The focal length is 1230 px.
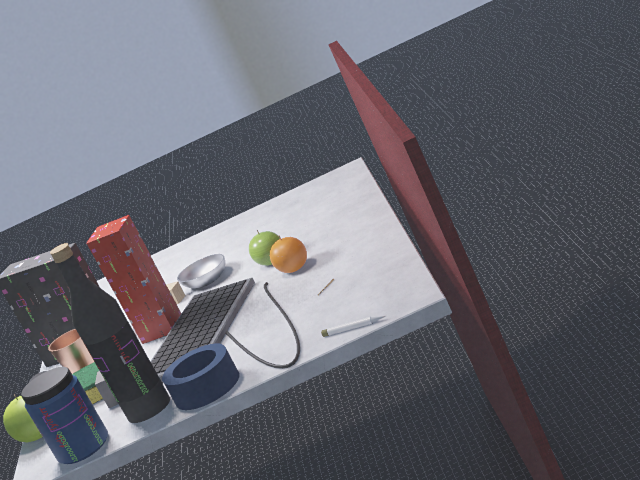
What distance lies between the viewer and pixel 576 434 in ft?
8.526

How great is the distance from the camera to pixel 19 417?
200.8cm

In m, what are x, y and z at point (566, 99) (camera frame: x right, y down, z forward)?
(0.910, -0.519, 4.550)

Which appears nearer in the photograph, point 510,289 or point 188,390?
point 188,390

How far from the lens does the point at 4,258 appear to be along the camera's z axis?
601.8 cm

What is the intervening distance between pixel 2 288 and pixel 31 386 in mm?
431

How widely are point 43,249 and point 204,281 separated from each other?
3.679 meters

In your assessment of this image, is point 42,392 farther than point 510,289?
No

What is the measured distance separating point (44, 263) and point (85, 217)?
3.881 m

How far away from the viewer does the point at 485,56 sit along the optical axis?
5.555m

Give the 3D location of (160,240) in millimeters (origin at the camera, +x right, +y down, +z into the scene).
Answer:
(-668, 2, 5162)

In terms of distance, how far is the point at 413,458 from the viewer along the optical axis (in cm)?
278.9

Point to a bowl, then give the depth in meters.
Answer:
(202,271), 2.421 meters

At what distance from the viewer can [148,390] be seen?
192.3 centimetres

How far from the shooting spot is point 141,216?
5.629 metres

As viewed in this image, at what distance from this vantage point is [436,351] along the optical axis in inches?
126.23

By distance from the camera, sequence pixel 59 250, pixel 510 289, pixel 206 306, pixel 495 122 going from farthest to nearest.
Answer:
pixel 495 122
pixel 510 289
pixel 206 306
pixel 59 250

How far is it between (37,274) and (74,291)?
15.69 inches

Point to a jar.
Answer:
[64,415]
